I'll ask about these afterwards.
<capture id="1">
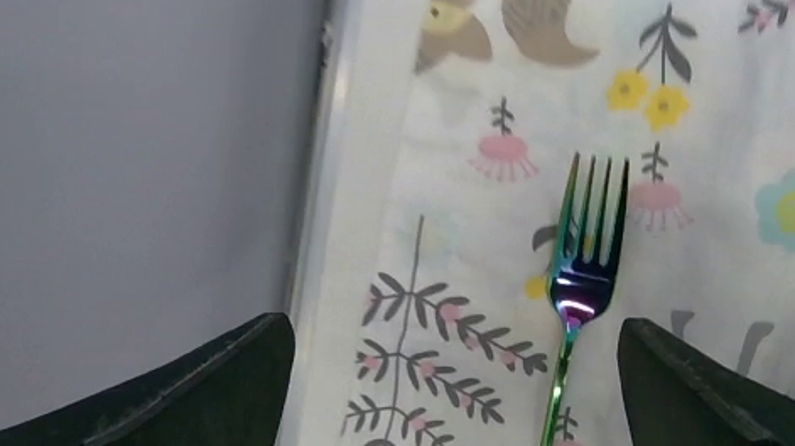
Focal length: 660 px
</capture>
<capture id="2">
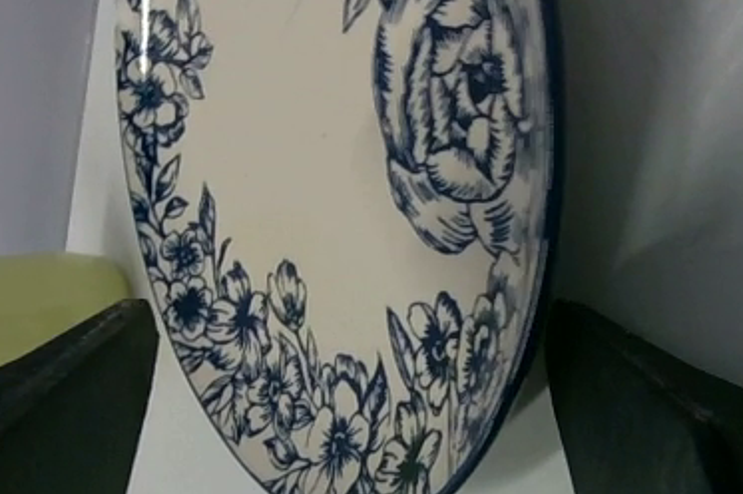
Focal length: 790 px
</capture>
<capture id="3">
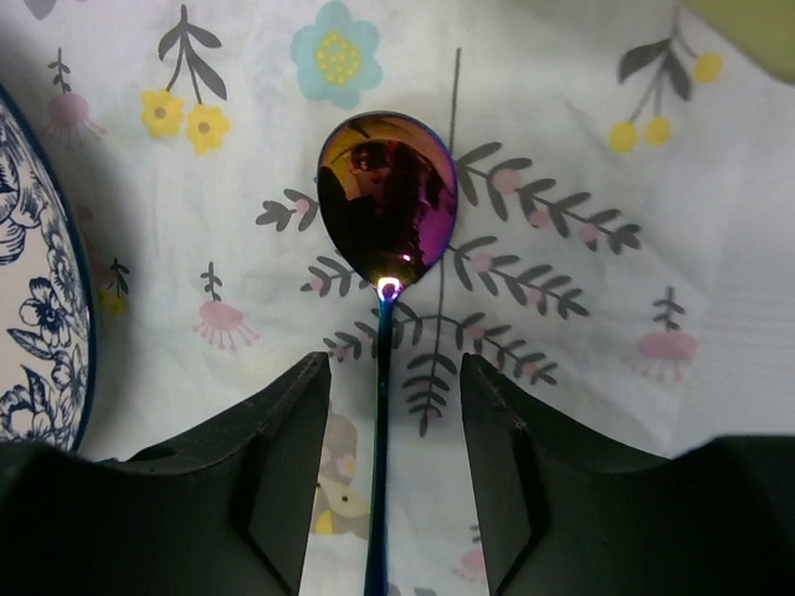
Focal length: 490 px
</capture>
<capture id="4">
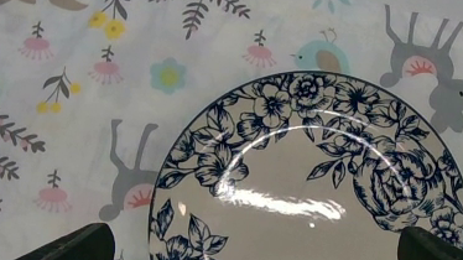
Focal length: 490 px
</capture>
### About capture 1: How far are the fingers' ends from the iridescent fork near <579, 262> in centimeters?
Close to 9.2 cm.

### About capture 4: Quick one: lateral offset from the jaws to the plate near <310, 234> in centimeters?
3.0 cm right, roughly.

